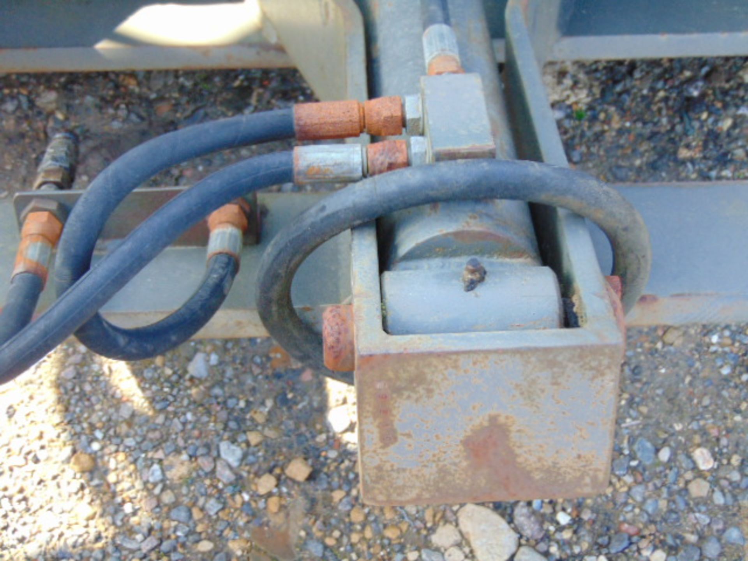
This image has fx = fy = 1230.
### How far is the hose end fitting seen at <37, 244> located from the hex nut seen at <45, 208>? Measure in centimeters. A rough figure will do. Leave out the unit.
4

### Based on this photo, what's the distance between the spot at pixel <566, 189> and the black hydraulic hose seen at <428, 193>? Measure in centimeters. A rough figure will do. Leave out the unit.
9

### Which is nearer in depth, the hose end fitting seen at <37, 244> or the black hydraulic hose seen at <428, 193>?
black hydraulic hose

